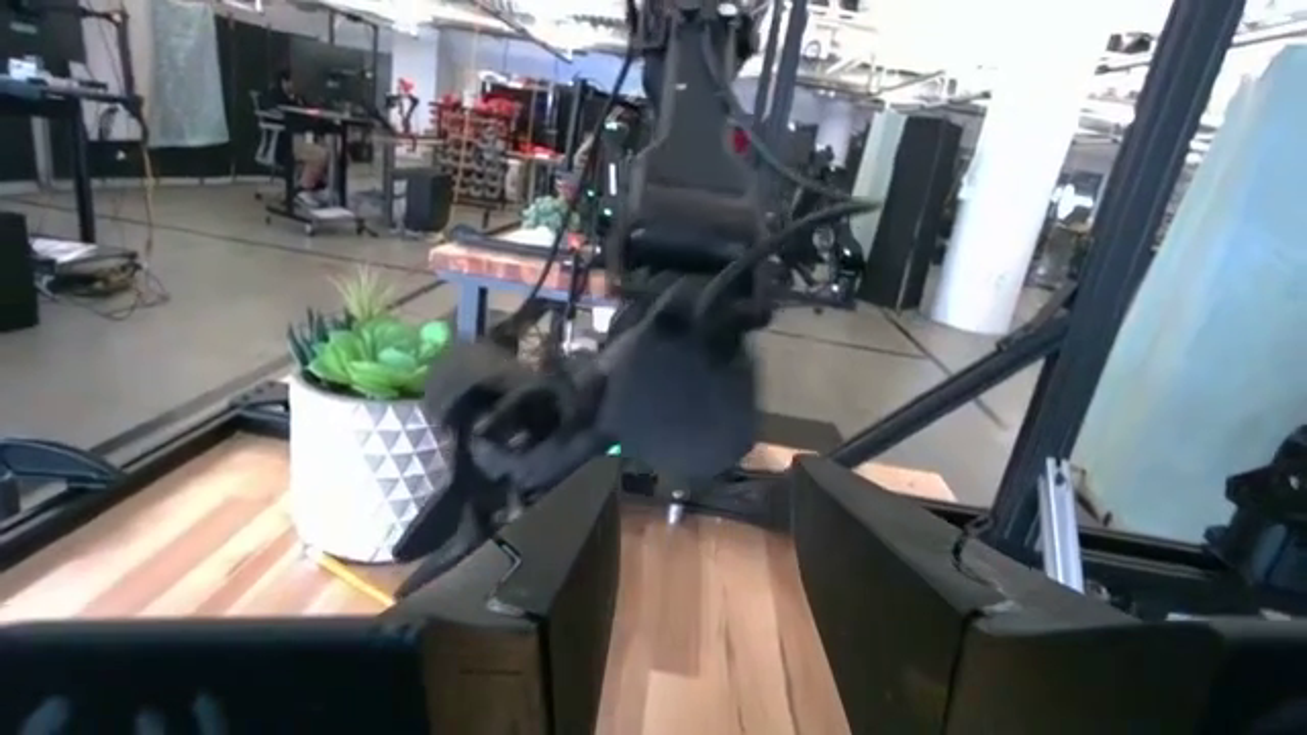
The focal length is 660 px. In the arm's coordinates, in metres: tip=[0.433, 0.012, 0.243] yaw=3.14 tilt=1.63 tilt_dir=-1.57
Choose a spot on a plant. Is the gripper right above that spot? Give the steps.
Plant: at (372, 427)
Going straight down, the gripper lands: below the image
Offset right in the image: about -0.180 m
Offset up in the image: about 0.310 m
Image right, in the arm's axes = (cos(yaw), sin(yaw)) = (cos(3.14), sin(3.14)) = (-1.000, 0.002)
Image up, in the arm's axes = (-sin(yaw), cos(yaw)) = (-0.002, -1.000)
Move = offset right * image right + offset up * image up = -0.180 * (-1.000, 0.002) + 0.310 * (-0.002, -1.000) = (0.179, -0.310) m
Target = tip + move = (0.433, 0.012) + (0.179, -0.310) = (0.612, -0.298) m
Distance to move = sqrt(0.179^2 + (-0.310)^2) = 0.358 m
Lined up (within 0.02 m)? 0.358 >= 0.02, so no
